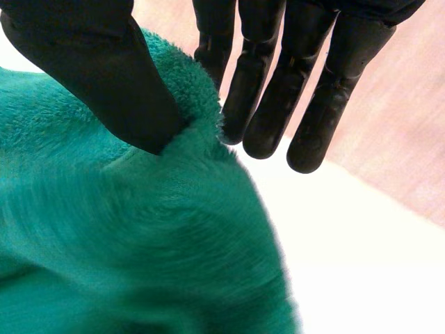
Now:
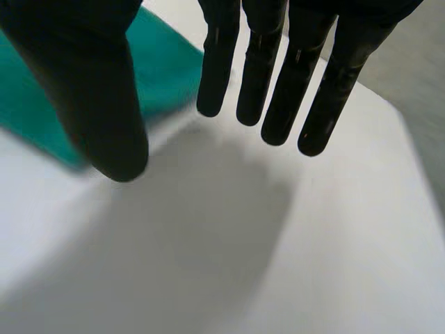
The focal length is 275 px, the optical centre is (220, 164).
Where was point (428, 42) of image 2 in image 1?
out of view
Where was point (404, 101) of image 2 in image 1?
out of view
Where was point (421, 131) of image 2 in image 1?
out of view
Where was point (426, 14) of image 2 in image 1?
out of view
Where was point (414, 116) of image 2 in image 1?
out of view
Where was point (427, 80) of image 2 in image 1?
out of view
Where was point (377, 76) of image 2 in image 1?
out of view
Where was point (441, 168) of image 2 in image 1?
out of view
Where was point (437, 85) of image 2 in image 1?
out of view
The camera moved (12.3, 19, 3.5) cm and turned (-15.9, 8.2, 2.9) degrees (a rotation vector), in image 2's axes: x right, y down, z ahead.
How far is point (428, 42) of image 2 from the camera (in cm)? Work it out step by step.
Same point in image 1: out of view, so can't triangulate
Depth ≈ 50.5 cm
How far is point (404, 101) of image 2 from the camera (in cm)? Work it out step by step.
Same point in image 1: out of view, so can't triangulate
Depth ≈ 57.0 cm
